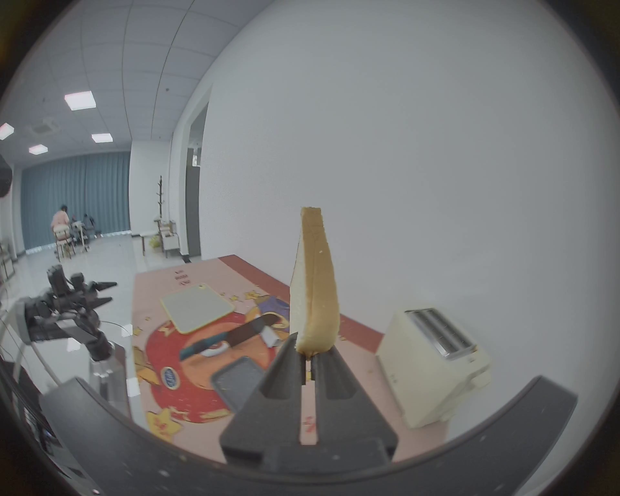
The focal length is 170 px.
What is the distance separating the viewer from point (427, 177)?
333 mm

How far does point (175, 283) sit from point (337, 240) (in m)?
0.699

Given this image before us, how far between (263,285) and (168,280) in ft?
1.445

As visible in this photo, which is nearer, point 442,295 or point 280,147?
point 442,295

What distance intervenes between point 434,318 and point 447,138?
0.417 m

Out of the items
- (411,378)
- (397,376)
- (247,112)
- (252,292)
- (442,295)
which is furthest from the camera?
(247,112)

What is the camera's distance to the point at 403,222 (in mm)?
390

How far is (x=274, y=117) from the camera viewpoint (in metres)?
0.639

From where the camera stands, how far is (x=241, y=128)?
820 millimetres

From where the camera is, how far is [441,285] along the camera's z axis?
1.121ft

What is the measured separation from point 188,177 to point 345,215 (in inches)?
119.47

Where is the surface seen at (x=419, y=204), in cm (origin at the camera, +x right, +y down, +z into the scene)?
(27.2, -10.4, 35.7)

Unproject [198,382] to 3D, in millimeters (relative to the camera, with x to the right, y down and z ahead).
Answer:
(-234, 286, 249)

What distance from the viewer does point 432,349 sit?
0.713 feet

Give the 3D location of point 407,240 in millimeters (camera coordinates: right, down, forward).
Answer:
(252, -18, 389)

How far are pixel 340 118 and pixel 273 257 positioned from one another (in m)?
0.613

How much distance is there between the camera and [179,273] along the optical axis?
68.2 cm

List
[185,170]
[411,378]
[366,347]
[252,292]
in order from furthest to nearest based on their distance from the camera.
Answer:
[185,170], [252,292], [366,347], [411,378]

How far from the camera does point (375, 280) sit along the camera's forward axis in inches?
18.09

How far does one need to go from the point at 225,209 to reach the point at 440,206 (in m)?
1.135

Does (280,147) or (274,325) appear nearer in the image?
(274,325)

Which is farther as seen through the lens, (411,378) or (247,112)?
(247,112)

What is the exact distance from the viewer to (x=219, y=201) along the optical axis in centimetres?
109.1
